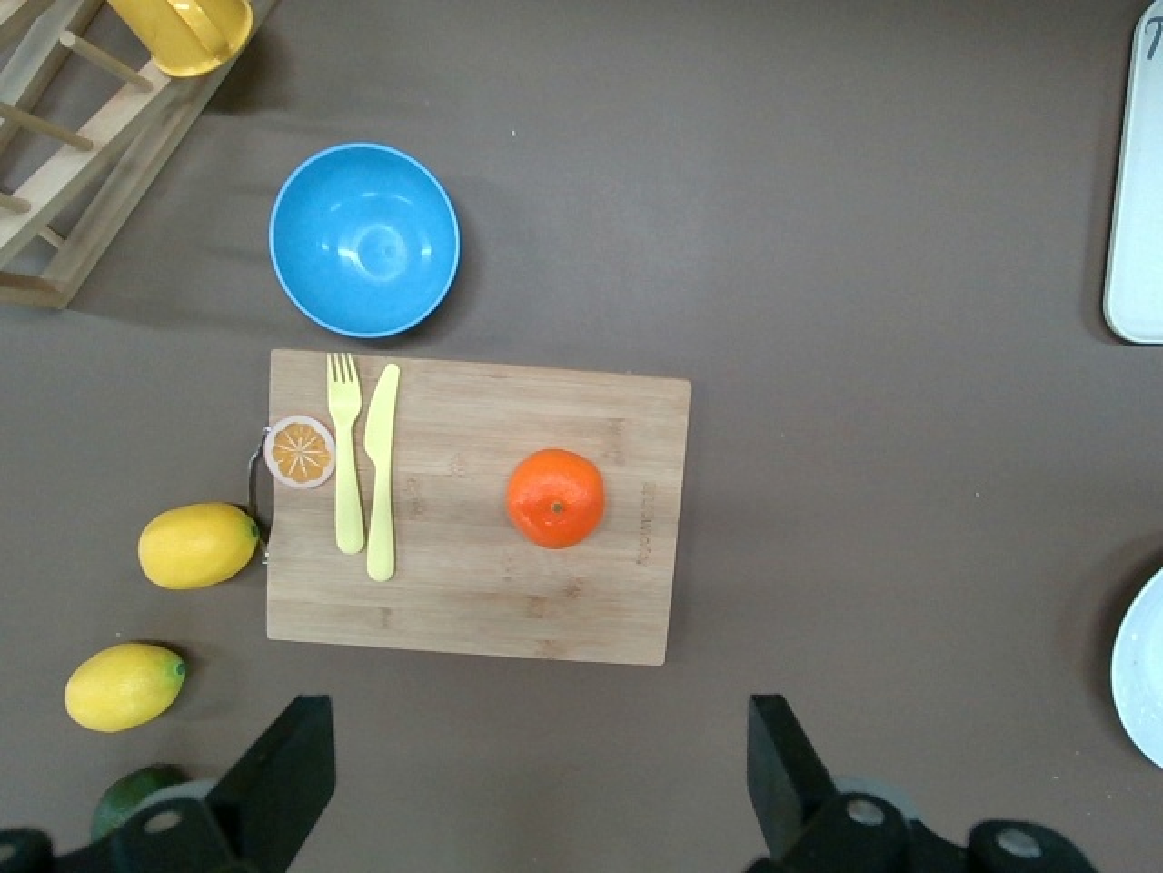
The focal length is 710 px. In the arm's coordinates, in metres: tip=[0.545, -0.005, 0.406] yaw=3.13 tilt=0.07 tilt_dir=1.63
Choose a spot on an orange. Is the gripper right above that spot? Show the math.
Orange: pixel (555, 497)
Going straight down, the gripper lands at: (571, 441)
Offset right in the picture ≈ -0.012 m
Offset up in the picture ≈ -0.031 m
Picture right, in the arm's axes = (cos(yaw), sin(yaw)) = (cos(3.13), sin(3.13)) = (-1.000, 0.012)
Picture up, in the arm's axes = (-sin(yaw), cos(yaw)) = (-0.012, -1.000)
Move = offset right · picture right + offset up · picture up = -0.012 · (-1.000, 0.012) + (-0.031) · (-0.012, -1.000) = (0.012, 0.031) m
Goal = tip + move = (0.545, -0.005) + (0.012, 0.031) = (0.557, 0.026) m
Length of the move = √(0.012² + 0.031²) = 0.033 m
Lined up (within 0.02 m)? 0.033 ≥ 0.02, so no
